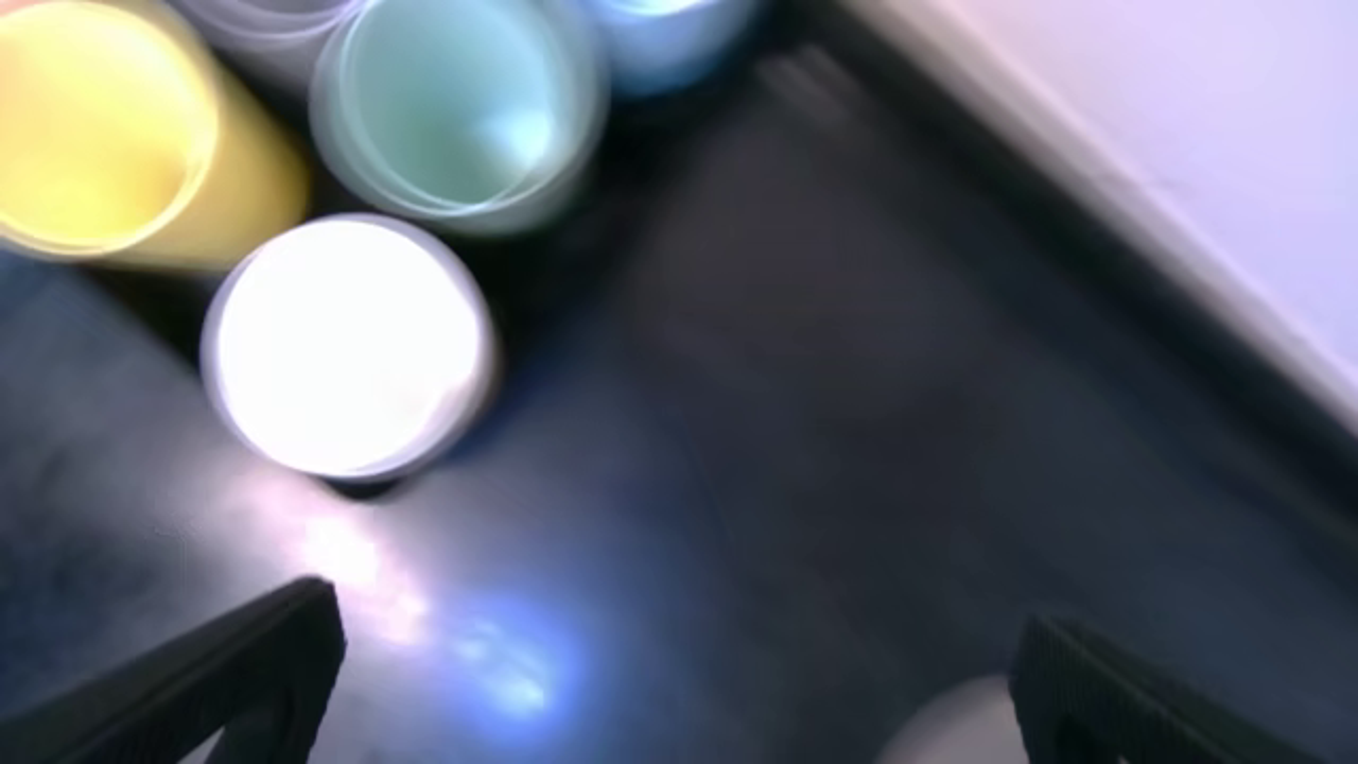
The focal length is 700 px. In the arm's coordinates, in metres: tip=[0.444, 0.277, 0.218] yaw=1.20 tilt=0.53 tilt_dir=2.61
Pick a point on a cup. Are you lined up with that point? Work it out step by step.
Cup: pixel (351, 357)
Where the gripper would land: (635, 482)
Offset right in the picture ≈ -0.087 m
Offset up in the picture ≈ 0.044 m
Picture right, in the arm's axes = (cos(yaw), sin(yaw)) = (cos(1.20), sin(1.20)) = (0.362, 0.932)
Picture up, in the arm's axes = (-sin(yaw), cos(yaw)) = (-0.932, 0.362)
Move = offset right · picture right + offset up · picture up = -0.087 · (0.362, 0.932) + 0.044 · (-0.932, 0.362) = (-0.073, -0.065) m
New position = tip + move = (0.444, 0.277) + (-0.073, -0.065) = (0.371, 0.212) m
Distance to move = √((-0.073)² + (-0.065)²) = 0.098 m
Lined up (within 0.02 m)? 0.098 ≥ 0.02, so no
